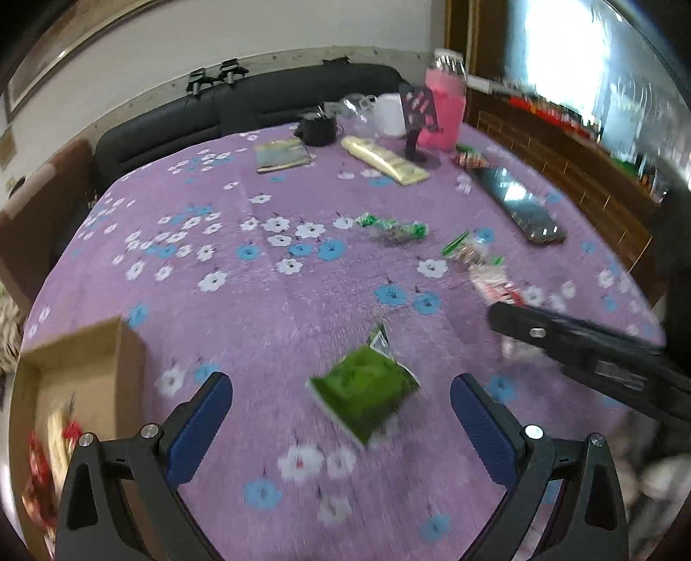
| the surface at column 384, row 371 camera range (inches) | 5.2 |
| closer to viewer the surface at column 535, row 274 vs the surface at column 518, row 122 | surface at column 535, row 274 |
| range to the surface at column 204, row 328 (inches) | 7.3 |
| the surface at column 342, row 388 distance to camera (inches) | 5.1 |
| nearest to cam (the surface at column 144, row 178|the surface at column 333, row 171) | surface at column 333, row 171 |
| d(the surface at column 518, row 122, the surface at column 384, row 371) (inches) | 45.8 |
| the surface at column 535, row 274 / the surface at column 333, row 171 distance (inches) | 11.0 |
